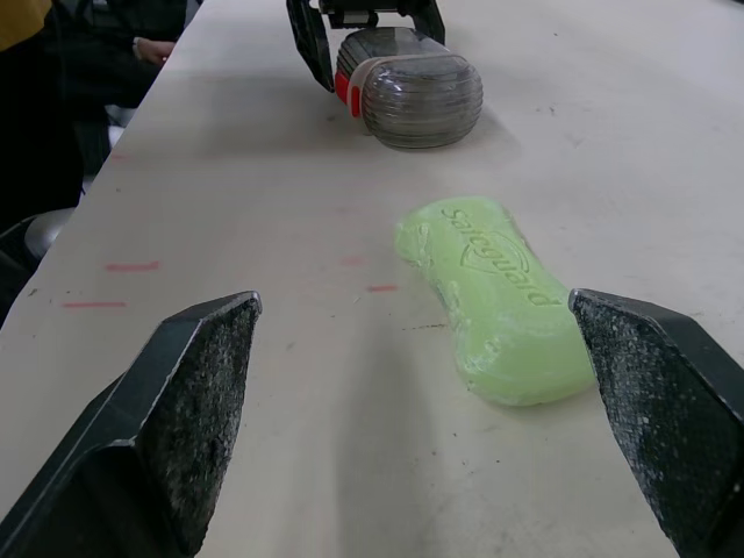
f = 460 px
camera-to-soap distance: 14.5 cm
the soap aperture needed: 3.9 cm
